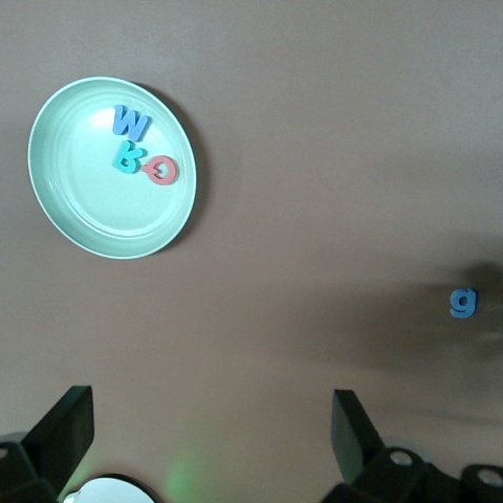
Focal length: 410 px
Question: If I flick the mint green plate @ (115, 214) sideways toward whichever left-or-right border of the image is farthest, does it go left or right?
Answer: right

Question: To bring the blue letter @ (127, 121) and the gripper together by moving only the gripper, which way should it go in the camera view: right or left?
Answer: left

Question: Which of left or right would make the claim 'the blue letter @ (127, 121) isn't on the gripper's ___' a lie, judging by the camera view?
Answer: left

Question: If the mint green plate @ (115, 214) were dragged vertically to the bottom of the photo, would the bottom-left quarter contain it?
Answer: yes

